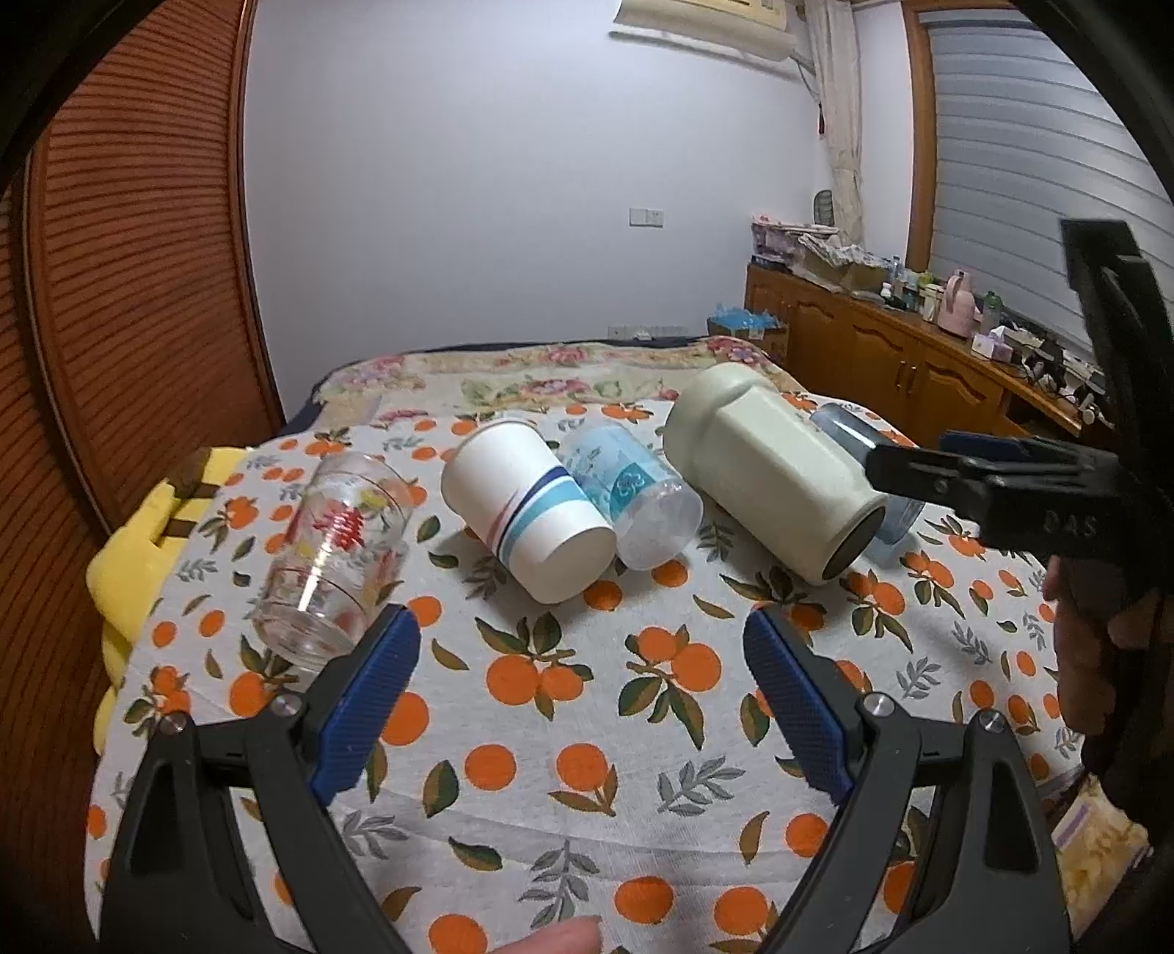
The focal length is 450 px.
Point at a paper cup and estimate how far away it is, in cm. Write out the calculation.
Position in the image: (503, 478)
Endpoints: (468, 437), (586, 586)
Size in the image = sqrt((586 - 468)^2 + (586 - 437)^2) = 190 px
Real size: about 10.0 cm
Depth = focal length * real size / size in the image = 450 * 10.0 / 190 = 23.7 cm
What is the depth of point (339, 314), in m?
1.81
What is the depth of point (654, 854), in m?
0.12
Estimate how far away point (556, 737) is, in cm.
16.7
